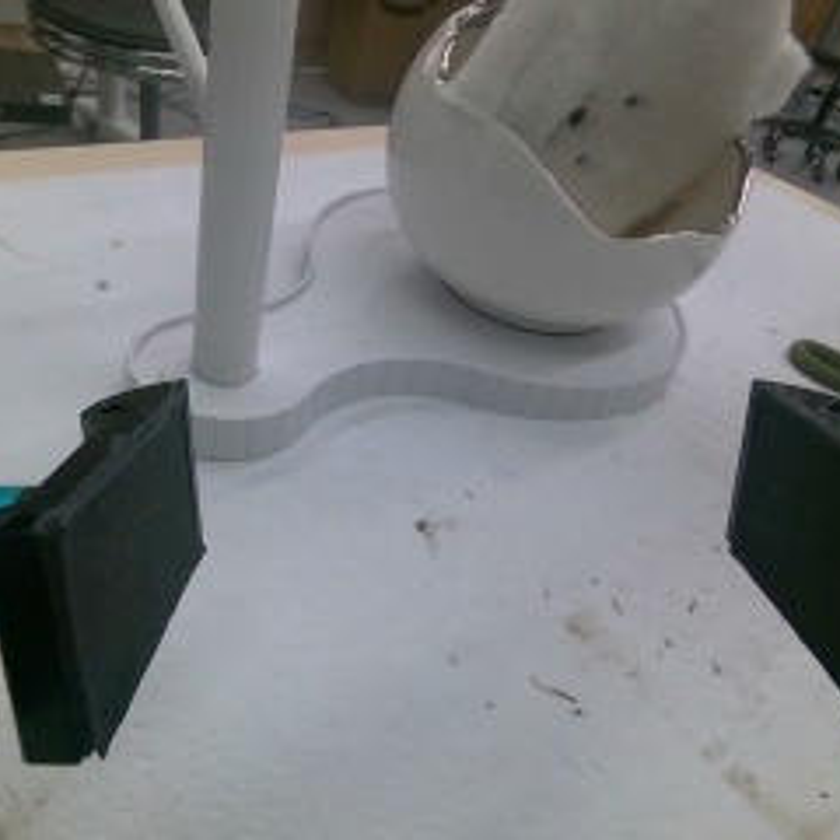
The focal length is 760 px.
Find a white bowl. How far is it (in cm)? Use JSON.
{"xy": [561, 278], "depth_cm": 25.7}
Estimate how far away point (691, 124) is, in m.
0.28
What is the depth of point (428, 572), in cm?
21.1
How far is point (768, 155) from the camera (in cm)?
313.9
